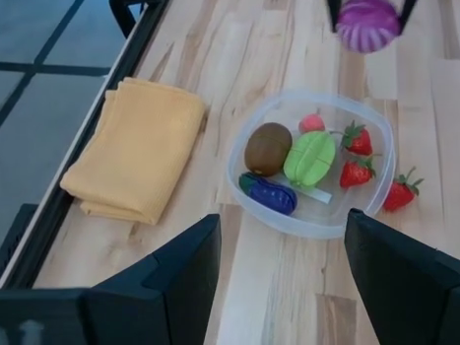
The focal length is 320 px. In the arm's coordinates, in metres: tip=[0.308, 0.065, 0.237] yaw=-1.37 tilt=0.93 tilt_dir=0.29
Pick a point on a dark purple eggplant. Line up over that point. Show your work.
Dark purple eggplant: pixel (272, 193)
Spot straight below the gripper: (291, 325)
Gap right in the picture ≈ -0.013 m
Gap up in the picture ≈ 0.123 m
Picture right, in the arm's axes = (cos(yaw), sin(yaw)) = (cos(-1.37), sin(-1.37)) = (0.199, -0.980)
Picture up, in the arm's axes = (-sin(yaw), cos(yaw)) = (0.980, 0.199)
Move = gap right × picture right + gap up × picture up = -0.013 × (0.199, -0.980) + 0.123 × (0.980, 0.199) = (0.118, 0.037) m
Target = tip + move = (0.308, 0.065) + (0.118, 0.037) = (0.426, 0.102) m
Length of the move = √(0.118² + 0.037²) = 0.124 m
Lined up before moving (within 0.02 m)? 0.124 ≥ 0.02, so no
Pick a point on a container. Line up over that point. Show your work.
Container: pixel (250, 199)
Spot straight below the gripper: (291, 325)
Gap right in the picture ≈ -0.034 m
Gap up in the picture ≈ 0.109 m
Picture right, in the arm's axes = (cos(yaw), sin(yaw)) = (cos(-1.37), sin(-1.37)) = (0.199, -0.980)
Picture up, in the arm's axes = (-sin(yaw), cos(yaw)) = (0.980, 0.199)
Move = gap right × picture right + gap up × picture up = -0.034 × (0.199, -0.980) + 0.109 × (0.980, 0.199) = (0.100, 0.055) m
Target = tip + move = (0.308, 0.065) + (0.100, 0.055) = (0.408, 0.120) m
Length of the move = √(0.100² + 0.055²) = 0.114 m
Lined up before moving (within 0.02 m)? 0.114 ≥ 0.02, so no
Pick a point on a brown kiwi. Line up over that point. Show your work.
Brown kiwi: pixel (268, 147)
Spot straight below the gripper: (291, 325)
Gap right in the picture ≈ -0.014 m
Gap up in the picture ≈ 0.171 m
Picture right, in the arm's axes = (cos(yaw), sin(yaw)) = (cos(-1.37), sin(-1.37)) = (0.199, -0.980)
Picture up, in the arm's axes = (-sin(yaw), cos(yaw)) = (0.980, 0.199)
Move = gap right × picture right + gap up × picture up = -0.014 × (0.199, -0.980) + 0.171 × (0.980, 0.199) = (0.165, 0.048) m
Target = tip + move = (0.308, 0.065) + (0.165, 0.048) = (0.473, 0.113) m
Length of the move = √(0.165² + 0.048²) = 0.172 m
Lined up before moving (within 0.02 m)? 0.172 ≥ 0.02, so no
